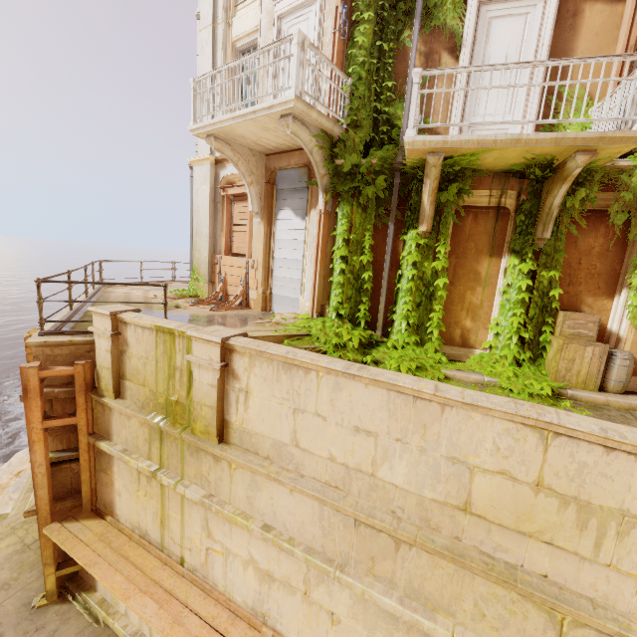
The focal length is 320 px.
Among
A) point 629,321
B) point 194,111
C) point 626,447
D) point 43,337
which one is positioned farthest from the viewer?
point 194,111

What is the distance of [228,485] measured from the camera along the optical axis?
14.6ft

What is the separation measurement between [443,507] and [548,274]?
5759 mm

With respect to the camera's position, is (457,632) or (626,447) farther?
(457,632)

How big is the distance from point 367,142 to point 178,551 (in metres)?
9.03

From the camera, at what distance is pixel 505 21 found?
6.55 meters

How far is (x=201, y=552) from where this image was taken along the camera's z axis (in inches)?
193

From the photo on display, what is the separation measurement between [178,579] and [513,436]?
535 cm

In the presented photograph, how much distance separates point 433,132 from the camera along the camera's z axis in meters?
7.33

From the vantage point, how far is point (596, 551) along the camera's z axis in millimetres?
2668

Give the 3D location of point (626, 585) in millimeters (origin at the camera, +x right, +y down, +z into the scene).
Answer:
(2526, 2191, 2611)

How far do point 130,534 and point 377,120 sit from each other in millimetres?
9817

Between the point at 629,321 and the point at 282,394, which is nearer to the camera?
the point at 282,394

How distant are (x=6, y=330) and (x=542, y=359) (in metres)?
48.6

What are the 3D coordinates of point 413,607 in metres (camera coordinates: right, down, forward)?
(0.99, 3.01, 3.31)

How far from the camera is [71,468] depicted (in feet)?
19.7

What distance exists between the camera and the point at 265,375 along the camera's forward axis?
404cm

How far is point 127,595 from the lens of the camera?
15.3ft

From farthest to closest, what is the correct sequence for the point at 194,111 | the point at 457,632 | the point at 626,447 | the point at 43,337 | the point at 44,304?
the point at 44,304
the point at 194,111
the point at 43,337
the point at 457,632
the point at 626,447

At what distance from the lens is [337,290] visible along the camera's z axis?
7961mm

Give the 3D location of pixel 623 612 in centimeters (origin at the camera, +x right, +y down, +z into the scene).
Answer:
(252, 243, 263)

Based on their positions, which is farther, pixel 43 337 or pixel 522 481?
pixel 43 337

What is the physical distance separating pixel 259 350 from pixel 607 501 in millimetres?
3564
